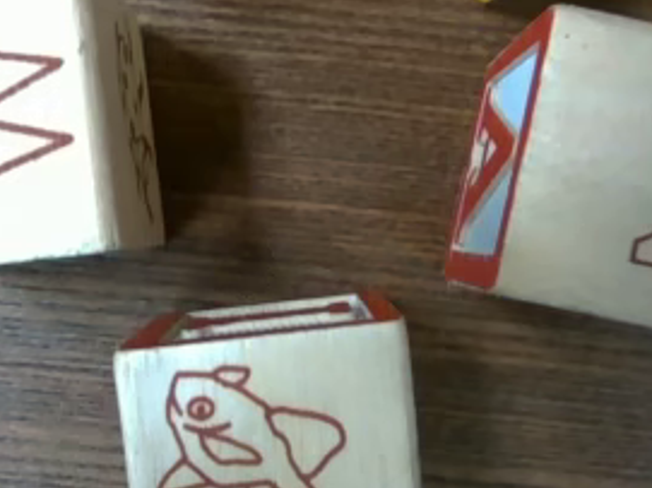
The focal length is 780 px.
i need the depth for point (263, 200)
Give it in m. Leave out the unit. 0.108
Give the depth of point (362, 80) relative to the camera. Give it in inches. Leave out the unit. 4.2
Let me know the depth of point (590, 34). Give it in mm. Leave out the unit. 78
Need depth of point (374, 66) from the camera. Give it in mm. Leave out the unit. 108
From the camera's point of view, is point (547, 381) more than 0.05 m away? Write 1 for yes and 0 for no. 1
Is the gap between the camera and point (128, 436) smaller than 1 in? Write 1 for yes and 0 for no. 0
